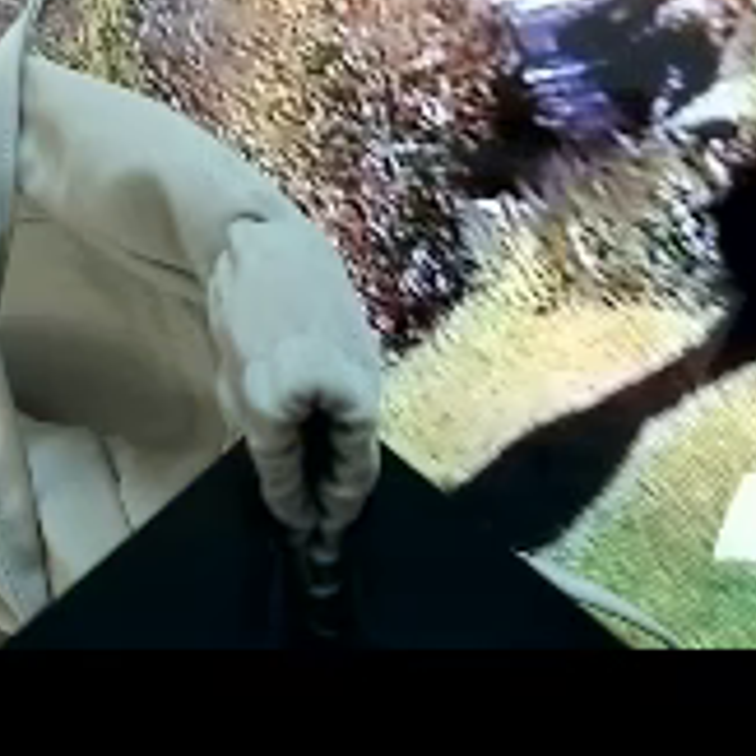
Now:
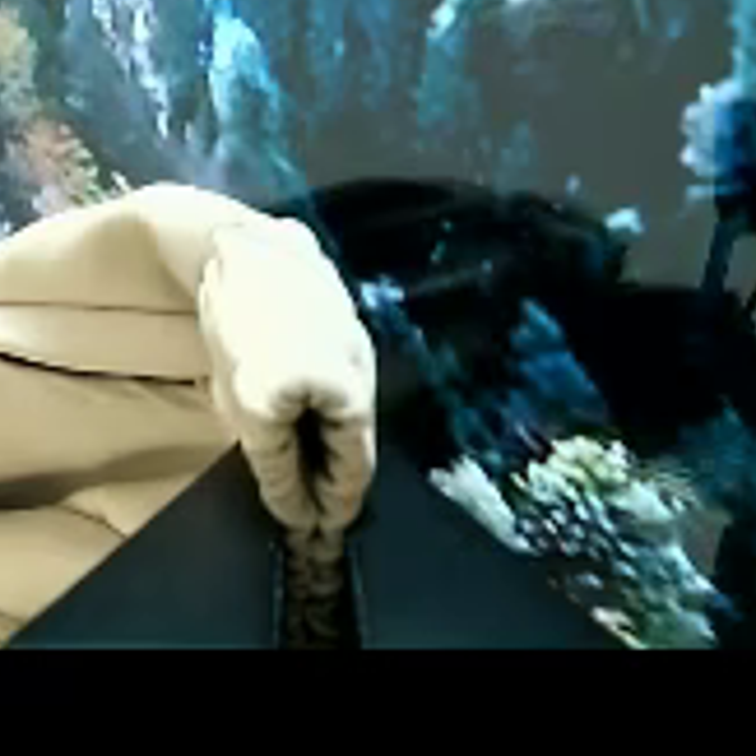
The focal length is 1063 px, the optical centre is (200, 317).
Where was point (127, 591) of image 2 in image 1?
on the gripper
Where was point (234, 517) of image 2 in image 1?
on the gripper
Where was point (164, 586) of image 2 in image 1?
on the gripper
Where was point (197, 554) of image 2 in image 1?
on the gripper
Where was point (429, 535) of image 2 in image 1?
on the gripper
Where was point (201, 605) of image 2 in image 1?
on the gripper
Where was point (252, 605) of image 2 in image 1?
on the gripper
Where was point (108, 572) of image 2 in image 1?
on the gripper
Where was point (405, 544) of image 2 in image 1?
on the gripper
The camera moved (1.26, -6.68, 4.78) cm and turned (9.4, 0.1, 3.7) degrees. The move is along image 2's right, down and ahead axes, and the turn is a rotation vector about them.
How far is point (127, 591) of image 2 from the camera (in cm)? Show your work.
Match in image 1: it moves with the camera, so can't triangulate
Estimated depth ≈ 10.8 cm
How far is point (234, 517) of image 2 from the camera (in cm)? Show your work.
Match in image 1: it moves with the camera, so can't triangulate
Estimated depth ≈ 12.5 cm
